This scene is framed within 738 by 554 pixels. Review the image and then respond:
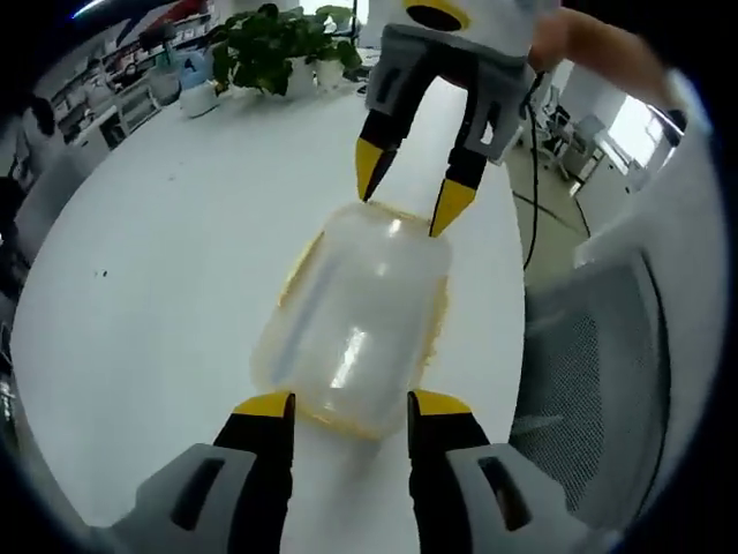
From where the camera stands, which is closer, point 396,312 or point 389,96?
point 389,96

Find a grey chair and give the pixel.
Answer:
(589, 382)

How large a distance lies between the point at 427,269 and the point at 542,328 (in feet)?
0.573

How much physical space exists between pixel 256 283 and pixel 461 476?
251mm

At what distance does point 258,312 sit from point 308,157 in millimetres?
262

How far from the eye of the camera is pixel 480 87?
8.9 cm

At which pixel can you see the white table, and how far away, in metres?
[173, 254], 0.256 metres

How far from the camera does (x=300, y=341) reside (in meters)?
0.223

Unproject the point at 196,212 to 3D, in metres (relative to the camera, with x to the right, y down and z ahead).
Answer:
(-0.248, -0.097, 0.291)

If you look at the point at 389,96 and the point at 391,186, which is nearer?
the point at 389,96

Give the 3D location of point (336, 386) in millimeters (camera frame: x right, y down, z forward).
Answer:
(-26, 96, 206)

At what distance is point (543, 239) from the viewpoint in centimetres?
141.9

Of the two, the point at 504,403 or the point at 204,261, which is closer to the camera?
the point at 504,403

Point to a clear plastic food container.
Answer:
(352, 329)

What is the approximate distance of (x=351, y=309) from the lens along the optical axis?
242 mm

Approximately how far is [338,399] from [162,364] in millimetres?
203

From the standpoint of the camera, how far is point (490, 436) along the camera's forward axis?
0.606 feet

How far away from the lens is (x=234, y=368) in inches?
7.97

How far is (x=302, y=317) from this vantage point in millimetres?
234

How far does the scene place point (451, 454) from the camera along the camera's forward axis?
0.056 m
